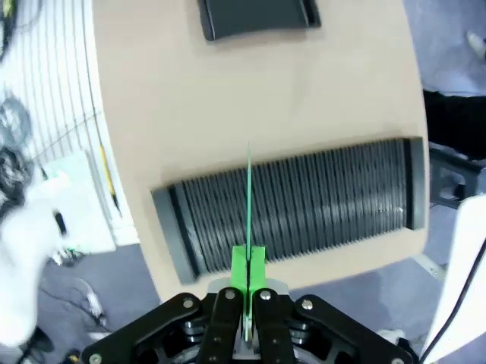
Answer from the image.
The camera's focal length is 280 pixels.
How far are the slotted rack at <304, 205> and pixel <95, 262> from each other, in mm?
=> 1508 mm.
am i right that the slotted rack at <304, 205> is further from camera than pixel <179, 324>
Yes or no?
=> Yes.
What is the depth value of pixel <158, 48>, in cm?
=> 40.2 cm.
